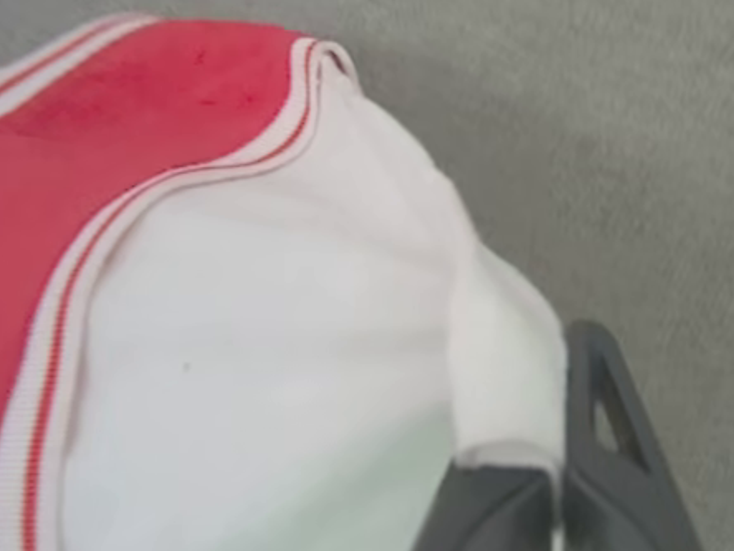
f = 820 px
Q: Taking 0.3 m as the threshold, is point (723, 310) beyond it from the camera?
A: Nope.
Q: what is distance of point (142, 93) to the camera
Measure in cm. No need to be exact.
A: 24 cm.
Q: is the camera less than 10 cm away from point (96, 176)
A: Nope.
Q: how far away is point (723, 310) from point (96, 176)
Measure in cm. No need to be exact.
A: 16 cm.
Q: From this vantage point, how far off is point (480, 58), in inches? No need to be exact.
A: 9 in.
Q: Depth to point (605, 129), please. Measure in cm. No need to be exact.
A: 22 cm.
